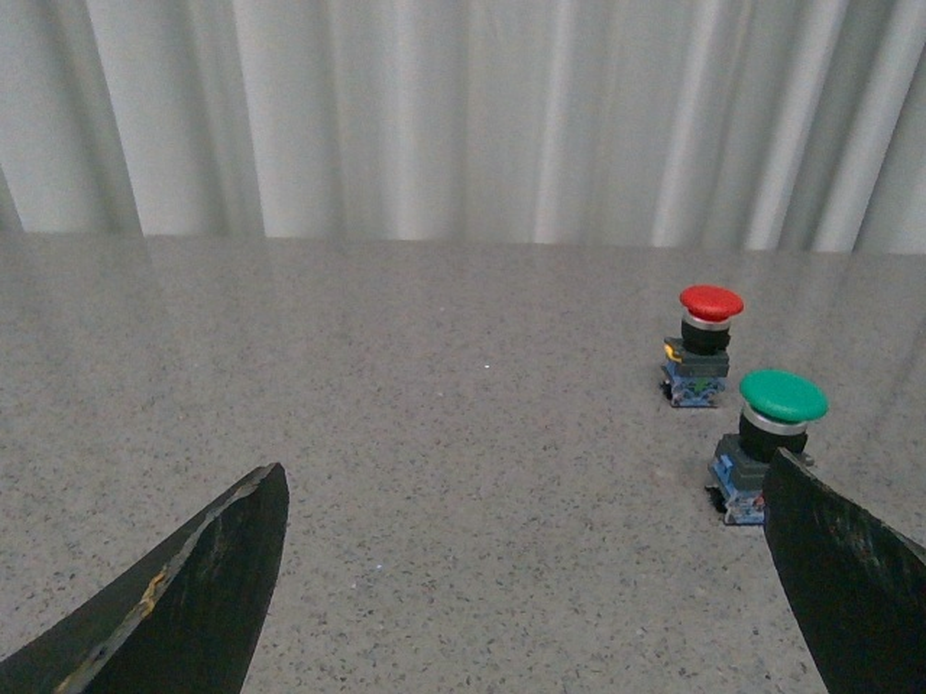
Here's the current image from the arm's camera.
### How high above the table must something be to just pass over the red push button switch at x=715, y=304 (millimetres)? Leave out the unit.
77

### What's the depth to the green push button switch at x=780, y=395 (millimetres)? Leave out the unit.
268

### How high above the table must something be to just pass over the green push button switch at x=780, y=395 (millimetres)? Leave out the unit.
73

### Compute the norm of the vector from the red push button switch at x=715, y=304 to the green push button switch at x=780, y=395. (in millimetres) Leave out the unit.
95

